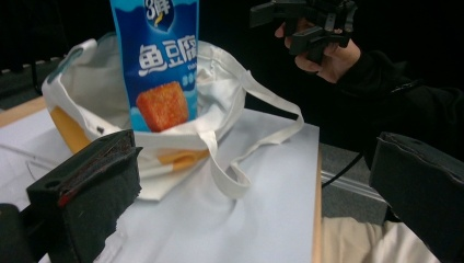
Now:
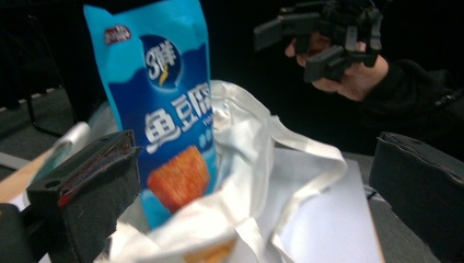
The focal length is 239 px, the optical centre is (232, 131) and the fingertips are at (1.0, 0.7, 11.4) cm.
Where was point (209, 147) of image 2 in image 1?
[191, 89]
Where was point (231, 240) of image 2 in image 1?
[196, 151]
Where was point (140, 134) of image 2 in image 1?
[135, 60]
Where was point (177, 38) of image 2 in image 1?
out of view
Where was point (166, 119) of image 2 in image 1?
[156, 53]
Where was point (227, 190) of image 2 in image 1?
[199, 120]
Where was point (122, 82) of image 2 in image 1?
[125, 11]
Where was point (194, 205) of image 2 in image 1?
[172, 129]
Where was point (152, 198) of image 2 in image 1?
[138, 116]
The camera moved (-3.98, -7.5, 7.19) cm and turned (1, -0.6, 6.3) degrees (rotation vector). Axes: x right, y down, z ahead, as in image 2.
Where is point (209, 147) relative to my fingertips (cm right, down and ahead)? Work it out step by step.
Match in image 1: (191, 89)
Lens distortion: small
Corrected for the turn = (191, 89) rotated by (-1, 0.6, -6.3) degrees = (190, 98)
Disparity in y = 98 - 147 = -49 px
Pixels from centre = 98 - 131 = -33 px
Depth = (focal length * move down - pixels from centre * move ahead) / disparity = (239 * (-7.5) - (-33) * 7.19) / (-49) = (-1792.5 - (-237.27)) / (-49) = -1555.23 / (-49) = 31.7 cm
Right of the camera = (x - centre x) * depth / focal length = (209 - 232) * 31.7 / 239 = -3.1 cm
Down from the camera = (y - centre y) * depth / focal length = (147 - 131) * 31.7 / 239 = 2.1 cm
Offset = (right, down, depth) - fingertips = (-3.1, 2.1, 31.7) - (1.0, 0.7, 11.4) = (-4.1, 1.4, 20.3) cm
Between the fingers? no
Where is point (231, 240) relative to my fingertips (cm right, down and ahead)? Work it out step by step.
Match in image 1: (196, 151)
Lens distortion: small
Corrected for the turn = (196, 151) rotated by (-1, 0.6, -6.3) degrees = (201, 159)
Disparity in y = 159 - 240 = -81 px
Pixels from centre = 159 - 131 = 28 px
Depth = (focal length * move down - pixels from centre * move ahead) / disparity = (239 * (-7.5) - 28 * 7.19) / (-81) = (-1792.5 - 201.32) / (-81) = -1993.82 / (-81) = 24.6 cm
Right of the camera = (x - centre x) * depth / focal length = (231 - 232) * 24.6 / 239 = -0.1 cm
Down from the camera = (y - centre y) * depth / focal length = (240 - 131) * 24.6 / 239 = 11.2 cm
Offset = (right, down, depth) - fingertips = (-0.1, 11.2, 24.6) - (1.0, 0.7, 11.4) = (-1.1, 10.5, 13.2) cm
Between the fingers? no
